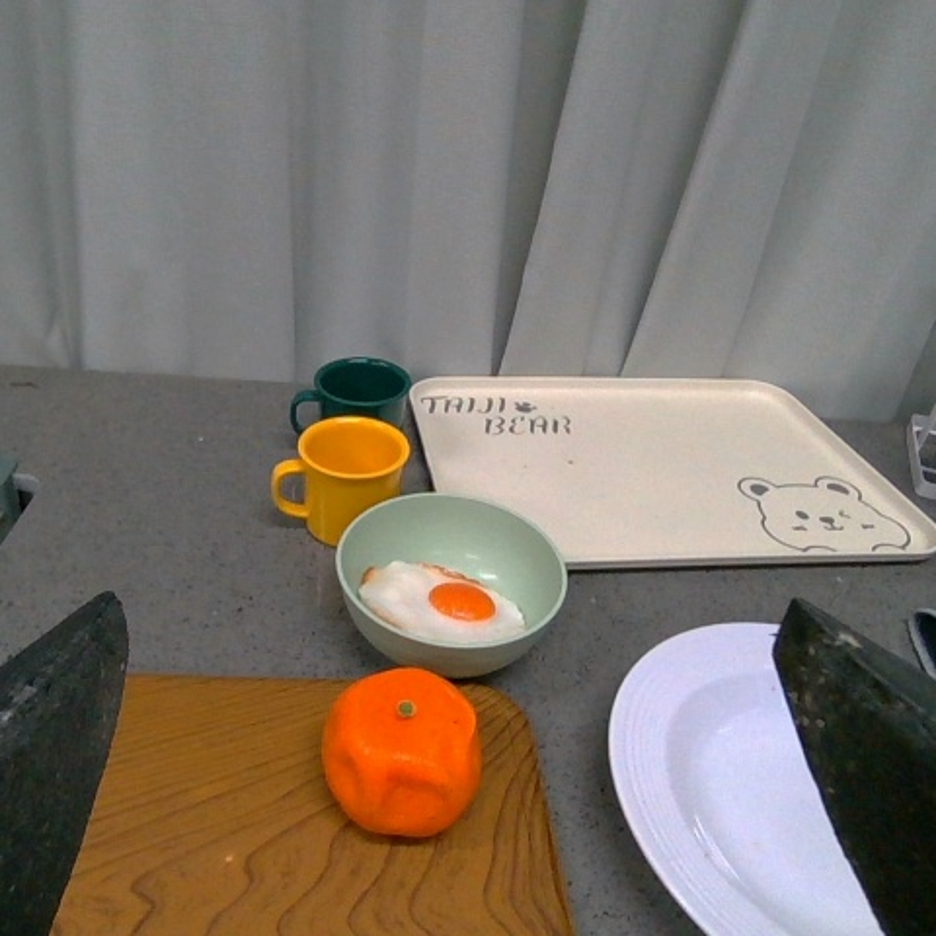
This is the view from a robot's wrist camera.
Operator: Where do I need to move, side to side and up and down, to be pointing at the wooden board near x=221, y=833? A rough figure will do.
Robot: Move the gripper 79 mm to the left and 250 mm down.
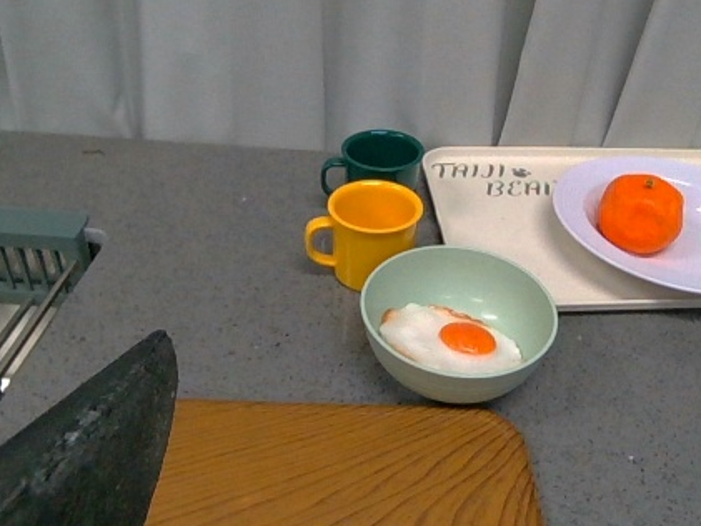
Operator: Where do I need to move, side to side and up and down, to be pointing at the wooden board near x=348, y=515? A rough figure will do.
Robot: Move the gripper 30 mm to the left and 250 mm down.
